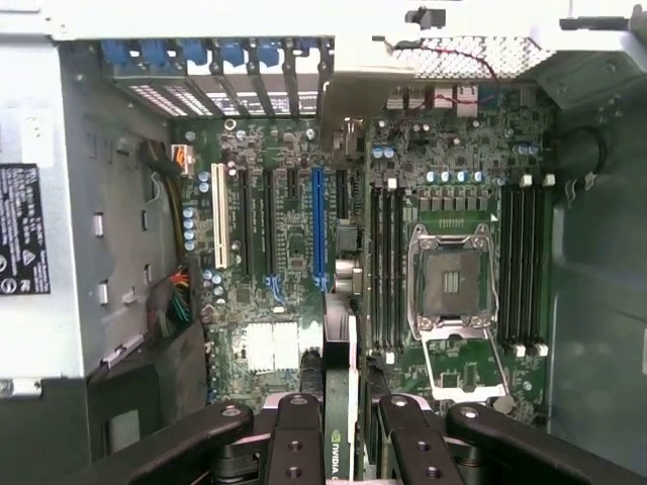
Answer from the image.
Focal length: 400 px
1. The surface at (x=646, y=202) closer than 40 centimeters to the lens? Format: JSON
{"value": true}
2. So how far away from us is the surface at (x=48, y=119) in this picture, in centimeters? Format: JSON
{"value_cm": 18.7}
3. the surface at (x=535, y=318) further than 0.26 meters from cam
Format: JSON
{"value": true}
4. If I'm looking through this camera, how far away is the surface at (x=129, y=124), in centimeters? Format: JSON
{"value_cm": 25.8}
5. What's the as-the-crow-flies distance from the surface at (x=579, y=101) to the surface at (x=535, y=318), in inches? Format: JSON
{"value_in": 7.2}
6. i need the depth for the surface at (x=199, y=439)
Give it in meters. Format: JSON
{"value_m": 0.087}
